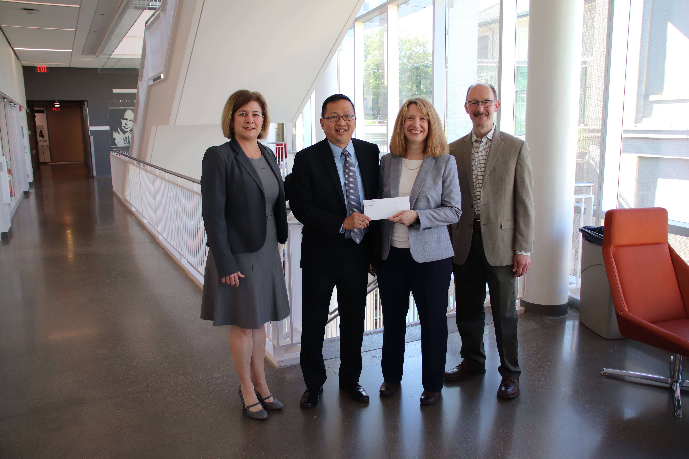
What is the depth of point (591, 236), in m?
3.91
